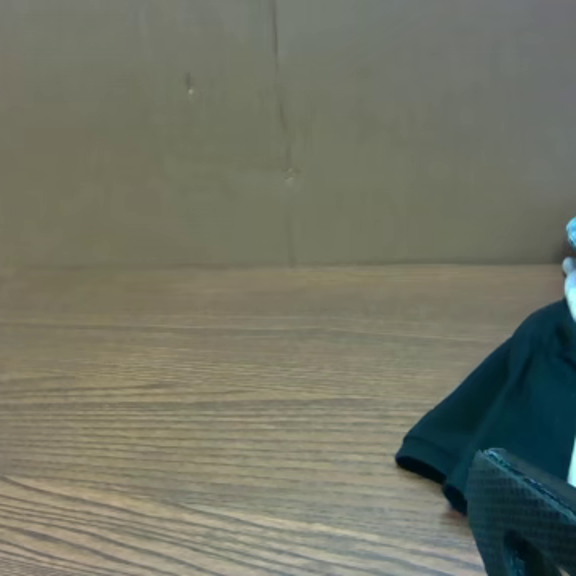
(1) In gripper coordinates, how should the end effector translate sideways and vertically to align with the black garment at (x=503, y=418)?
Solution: right 0.179 m, down 0.145 m
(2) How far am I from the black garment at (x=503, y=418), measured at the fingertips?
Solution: 0.303 m
